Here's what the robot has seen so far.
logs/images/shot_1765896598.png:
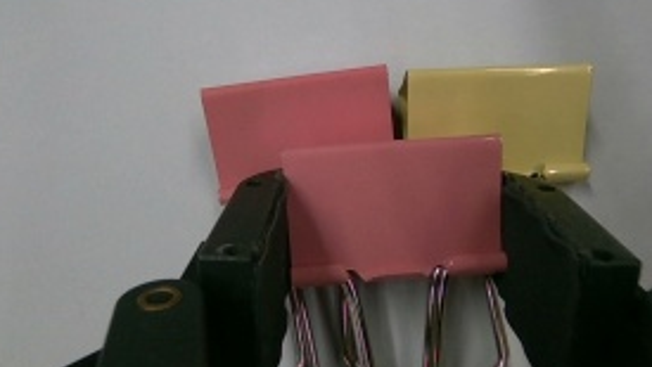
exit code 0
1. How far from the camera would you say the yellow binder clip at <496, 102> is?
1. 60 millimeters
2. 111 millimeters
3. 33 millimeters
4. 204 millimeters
2
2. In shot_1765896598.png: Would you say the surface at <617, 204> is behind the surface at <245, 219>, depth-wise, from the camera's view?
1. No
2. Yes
2
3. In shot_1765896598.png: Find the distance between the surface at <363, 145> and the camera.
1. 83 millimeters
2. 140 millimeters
1
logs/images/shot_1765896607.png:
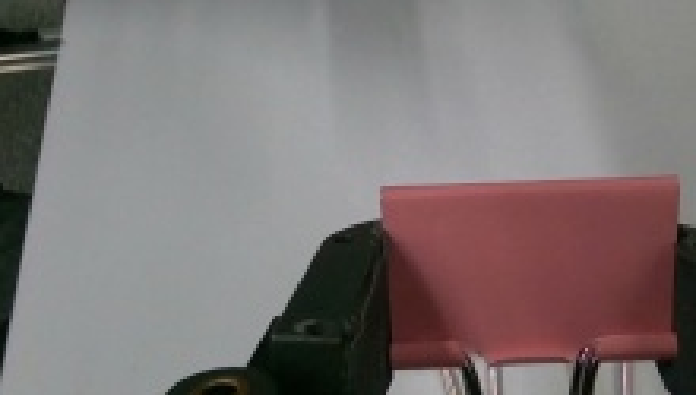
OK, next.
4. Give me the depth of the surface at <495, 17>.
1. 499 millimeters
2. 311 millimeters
2
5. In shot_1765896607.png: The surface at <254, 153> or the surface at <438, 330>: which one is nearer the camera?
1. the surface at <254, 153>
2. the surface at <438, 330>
2
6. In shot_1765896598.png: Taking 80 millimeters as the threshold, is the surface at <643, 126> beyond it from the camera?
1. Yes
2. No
1
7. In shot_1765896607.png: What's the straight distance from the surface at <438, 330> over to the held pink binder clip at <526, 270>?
14 millimeters
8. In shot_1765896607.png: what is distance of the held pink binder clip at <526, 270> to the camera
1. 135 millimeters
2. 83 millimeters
2
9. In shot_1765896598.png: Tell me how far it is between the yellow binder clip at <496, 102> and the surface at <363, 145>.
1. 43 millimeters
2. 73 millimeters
1
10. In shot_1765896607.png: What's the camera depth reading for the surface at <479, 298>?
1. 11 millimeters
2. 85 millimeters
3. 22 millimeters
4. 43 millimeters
2
